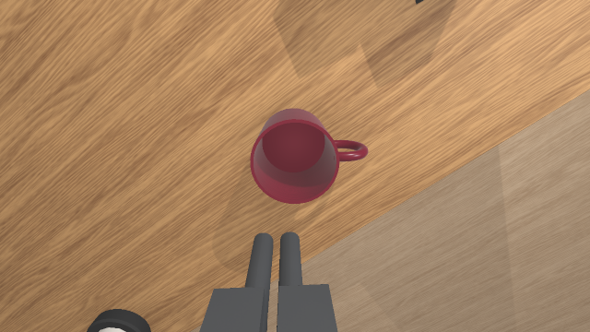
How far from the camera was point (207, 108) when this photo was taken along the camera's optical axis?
29.5 centimetres

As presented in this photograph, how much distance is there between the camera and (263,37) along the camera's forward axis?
0.889 feet

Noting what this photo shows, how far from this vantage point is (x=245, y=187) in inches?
12.99

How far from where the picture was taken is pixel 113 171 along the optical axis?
0.32 metres

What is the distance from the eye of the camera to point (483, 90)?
0.968 feet

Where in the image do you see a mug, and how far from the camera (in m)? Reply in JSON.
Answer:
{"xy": [299, 157], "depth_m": 0.313}

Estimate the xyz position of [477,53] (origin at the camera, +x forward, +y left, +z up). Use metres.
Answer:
(0.281, -0.207, 0.127)

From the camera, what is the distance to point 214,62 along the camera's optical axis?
27.8 cm

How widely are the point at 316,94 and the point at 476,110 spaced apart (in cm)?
19.6

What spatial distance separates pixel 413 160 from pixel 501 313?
1.72m

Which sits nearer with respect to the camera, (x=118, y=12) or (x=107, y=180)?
(x=118, y=12)

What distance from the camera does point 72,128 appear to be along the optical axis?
299 millimetres

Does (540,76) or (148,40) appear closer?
(148,40)

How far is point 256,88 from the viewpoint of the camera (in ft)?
0.95

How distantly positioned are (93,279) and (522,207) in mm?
1609

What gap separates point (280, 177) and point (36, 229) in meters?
0.35

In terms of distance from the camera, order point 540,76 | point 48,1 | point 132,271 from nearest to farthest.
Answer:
1. point 48,1
2. point 540,76
3. point 132,271

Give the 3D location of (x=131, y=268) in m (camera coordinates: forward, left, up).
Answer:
(0.370, 0.243, -0.153)
